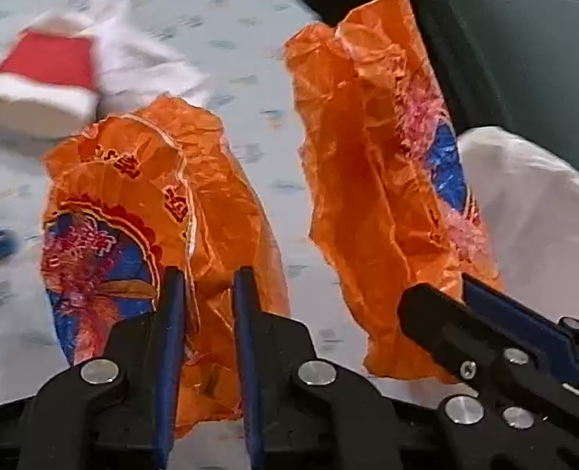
<question>Check whether the distance from the camera to the surface at (40, 67) is below 10 cm. (yes/no)</question>
<answer>No</answer>
<question>what is distance of the surface at (373, 258) to the camera
(in cm)</question>
<answer>15.9 cm or so.</answer>
<question>Checking: how far is the surface at (559, 205) from the surface at (311, 45)? (in cm)</question>
<answer>Roughly 37.1 cm in a straight line.</answer>
<question>Guess how far the surface at (298, 374) is from the lens. (in cm)</question>
<answer>Looks like 8.4 cm.</answer>
